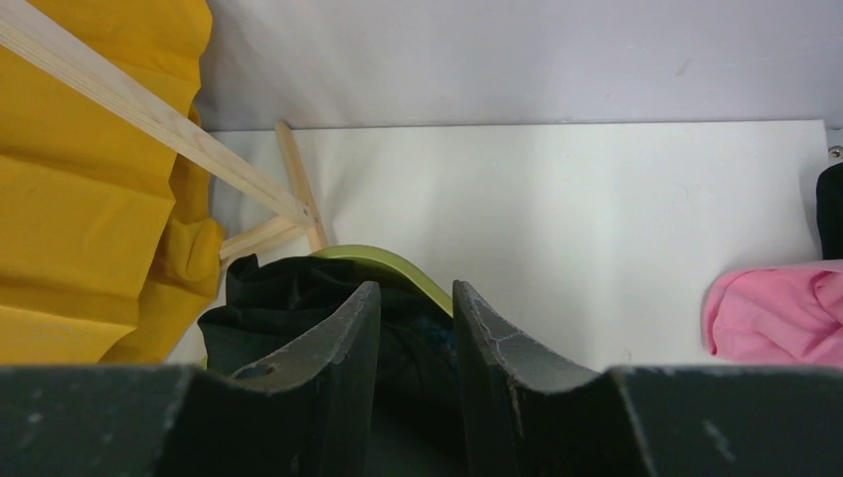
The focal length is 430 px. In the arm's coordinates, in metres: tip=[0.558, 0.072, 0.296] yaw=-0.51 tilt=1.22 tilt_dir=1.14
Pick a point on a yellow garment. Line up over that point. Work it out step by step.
Yellow garment: at (112, 238)
Where the gripper would land: (482, 349)
Gap right in the picture ≈ -0.256 m
Gap up in the picture ≈ 0.071 m
Picture right, in the arm's axes = (cos(yaw), sin(yaw)) = (cos(-0.51), sin(-0.51)) = (0.873, -0.488)
Picture up, in the arm's axes = (-sin(yaw), cos(yaw)) = (0.488, 0.873)
Move = gap right * picture right + gap up * picture up = -0.256 * (0.873, -0.488) + 0.071 * (0.488, 0.873) = (-0.189, 0.187) m
Goal = tip + move = (0.558, 0.072) + (-0.189, 0.187) = (0.369, 0.259) m
Length of the move = sqrt((-0.189)^2 + 0.187^2) = 0.266 m
Lined up to begin with (within 0.02 m)? 0.266 >= 0.02, so no
